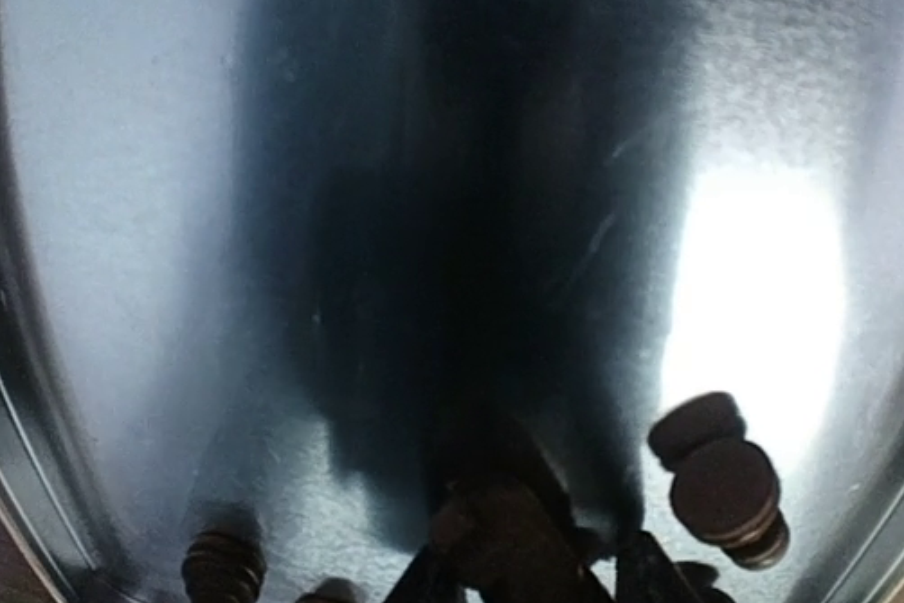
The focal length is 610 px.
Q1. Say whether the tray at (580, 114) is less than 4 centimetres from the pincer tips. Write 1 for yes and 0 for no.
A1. 0

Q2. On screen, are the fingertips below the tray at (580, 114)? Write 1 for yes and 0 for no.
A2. 1

